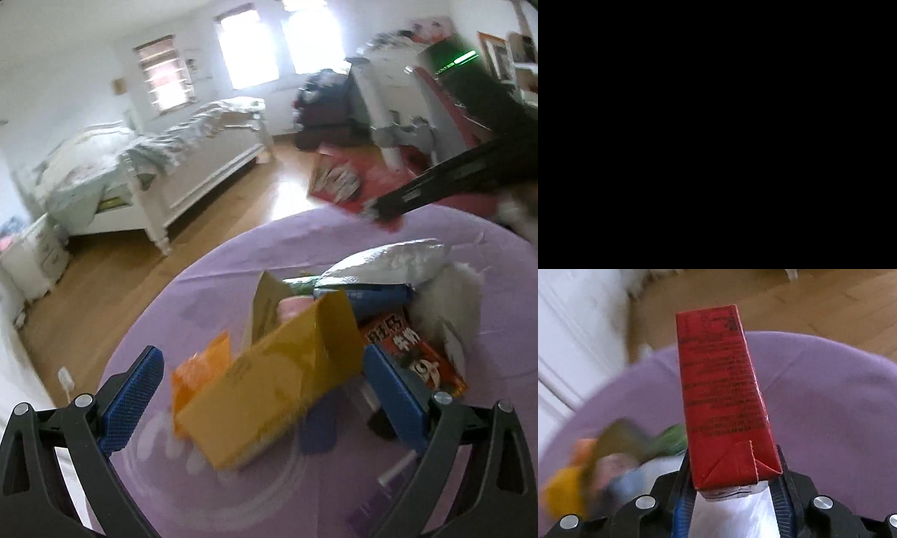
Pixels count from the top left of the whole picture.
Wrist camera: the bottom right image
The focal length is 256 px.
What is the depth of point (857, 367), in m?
0.22
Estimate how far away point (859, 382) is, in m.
0.21
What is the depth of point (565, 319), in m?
0.92
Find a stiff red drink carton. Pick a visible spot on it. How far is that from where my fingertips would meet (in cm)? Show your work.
Where the fingertips would meet: pixel (732, 464), depth ≈ 12.9 cm
Stiff red drink carton: pixel (724, 400), depth ≈ 10.4 cm
Ahead = object depth - fingertip depth = 10.4 - 12.9 = -2.5 cm
Right of the fingertips ≈ -0.3 cm
Down from the fingertips ≈ -3.4 cm
Total distance = sqrt(ahead^2 + right^2 + down^2) = sqrt((-2.5)^2 + (-0.3)^2 + (-3.4)^2) = 4.2 cm
